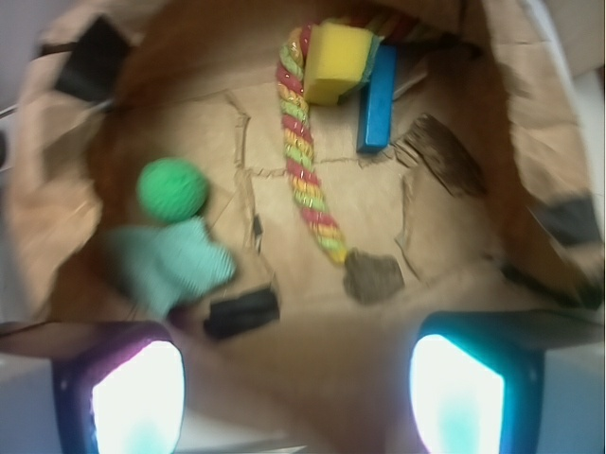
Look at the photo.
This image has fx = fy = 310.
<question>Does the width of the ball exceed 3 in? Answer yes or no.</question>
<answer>No.</answer>
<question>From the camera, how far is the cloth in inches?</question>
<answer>Around 7.6 in.</answer>
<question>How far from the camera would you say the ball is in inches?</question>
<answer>Around 7.5 in.</answer>
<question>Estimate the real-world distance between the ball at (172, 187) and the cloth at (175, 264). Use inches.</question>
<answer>Around 1.9 in.</answer>
